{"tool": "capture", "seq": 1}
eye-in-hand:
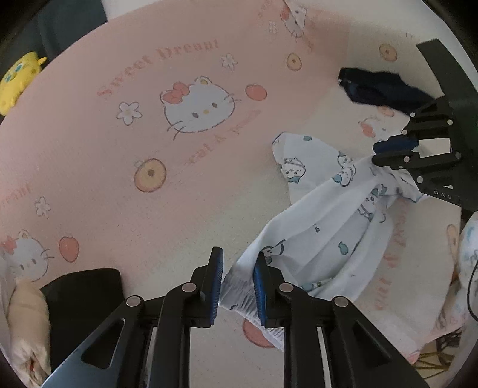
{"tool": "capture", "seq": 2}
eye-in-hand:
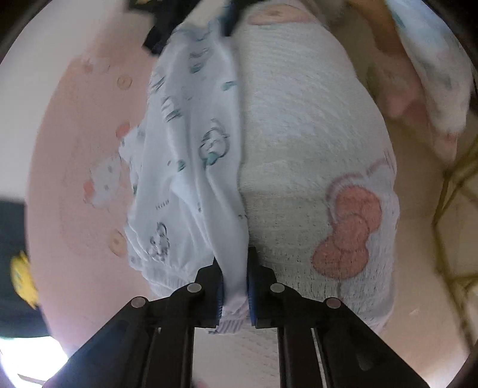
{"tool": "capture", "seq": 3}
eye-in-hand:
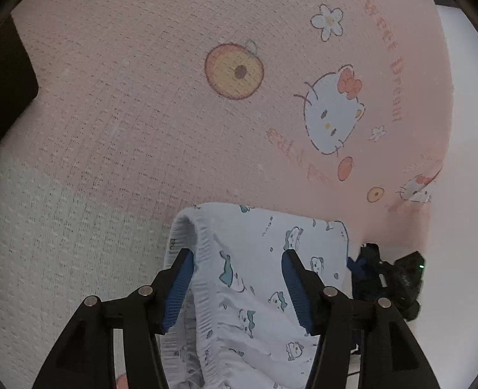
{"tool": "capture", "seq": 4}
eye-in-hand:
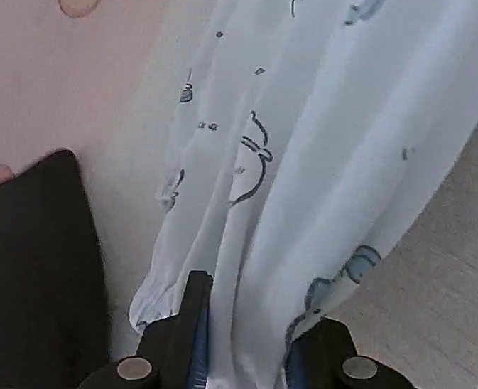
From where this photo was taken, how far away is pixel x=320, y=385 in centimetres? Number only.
7.6
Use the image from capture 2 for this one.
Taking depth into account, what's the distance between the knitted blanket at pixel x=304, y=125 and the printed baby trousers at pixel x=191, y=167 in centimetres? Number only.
7.7
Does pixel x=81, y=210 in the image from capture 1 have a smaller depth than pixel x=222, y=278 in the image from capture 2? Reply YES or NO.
NO.
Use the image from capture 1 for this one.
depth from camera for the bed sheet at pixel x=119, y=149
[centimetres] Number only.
30.0
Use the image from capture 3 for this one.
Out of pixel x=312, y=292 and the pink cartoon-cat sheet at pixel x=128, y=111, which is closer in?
pixel x=312, y=292
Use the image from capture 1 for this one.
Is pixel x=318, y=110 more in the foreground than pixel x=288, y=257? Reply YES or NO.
NO.
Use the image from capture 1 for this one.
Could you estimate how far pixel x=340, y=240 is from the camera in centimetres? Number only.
16.8
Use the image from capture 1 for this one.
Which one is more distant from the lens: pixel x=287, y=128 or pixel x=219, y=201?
pixel x=287, y=128
